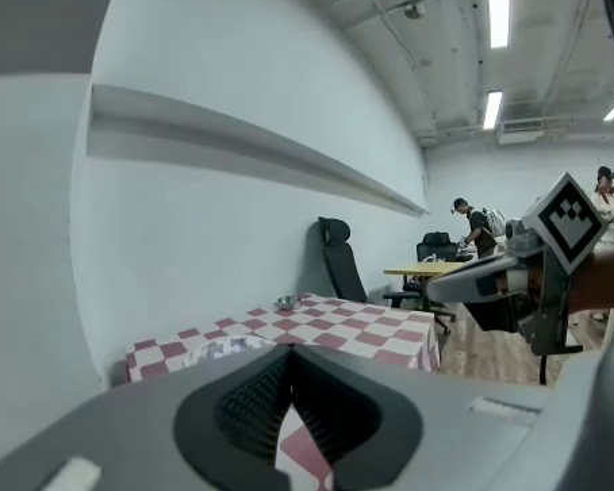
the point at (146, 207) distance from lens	0.533 m
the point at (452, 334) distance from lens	1.872 m
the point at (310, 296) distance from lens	0.979 m
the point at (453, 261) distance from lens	2.291 m
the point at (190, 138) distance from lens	0.638 m
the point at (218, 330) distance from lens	0.603 m
